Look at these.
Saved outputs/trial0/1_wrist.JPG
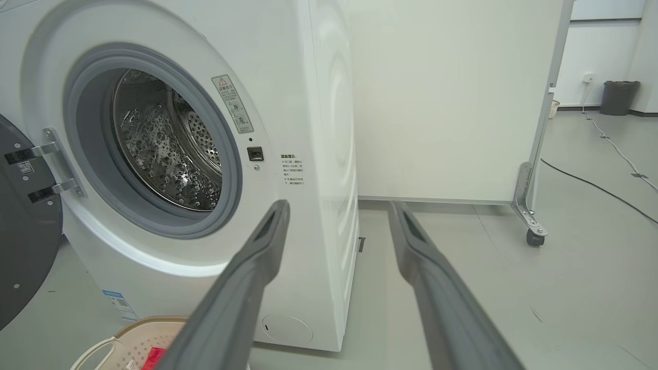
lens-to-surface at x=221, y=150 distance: 37.1cm
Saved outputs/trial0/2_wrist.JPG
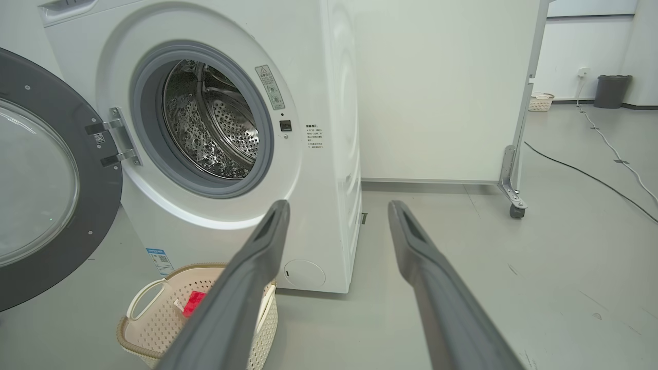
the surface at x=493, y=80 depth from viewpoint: 85.8cm
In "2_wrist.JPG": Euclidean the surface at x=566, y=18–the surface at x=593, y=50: 45.0cm
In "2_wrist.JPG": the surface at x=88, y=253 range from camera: 51.7cm
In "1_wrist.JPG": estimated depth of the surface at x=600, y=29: 219.9cm
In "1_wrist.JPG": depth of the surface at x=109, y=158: 48.4cm
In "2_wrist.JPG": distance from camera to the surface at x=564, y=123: 196.1cm
